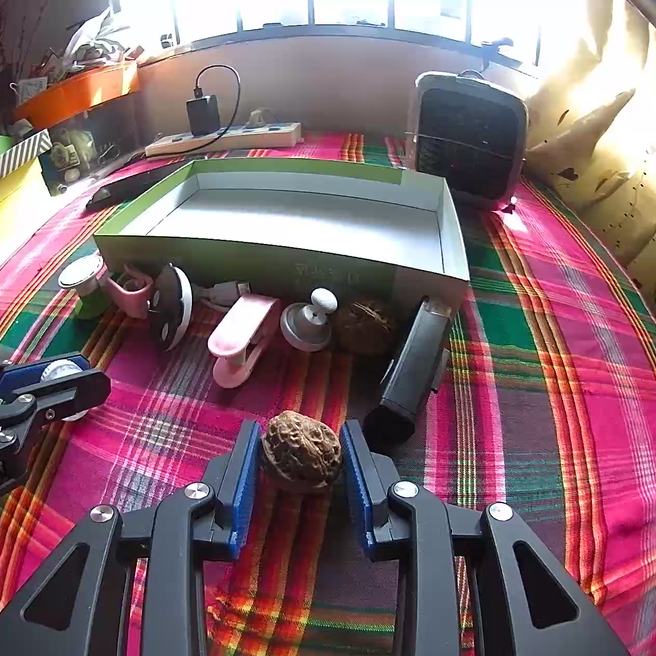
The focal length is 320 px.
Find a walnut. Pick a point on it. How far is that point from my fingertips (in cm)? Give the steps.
Where the fingertips would meet: pixel (299, 437), depth: about 12.9 cm
Walnut: pixel (300, 455), depth: about 9.8 cm
Ahead = object depth - fingertip depth = 9.8 - 12.9 = -3.1 cm
Right of the fingertips: about 0.0 cm
Down from the fingertips: about -0.2 cm
Distance = sqrt(ahead^2 + right^2 + down^2) = sqrt((-3.1)^2 + 0.0^2 + (-0.2)^2) = 3.1 cm
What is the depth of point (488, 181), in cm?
22.9
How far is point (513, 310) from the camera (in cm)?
17.2
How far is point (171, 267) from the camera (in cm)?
15.4
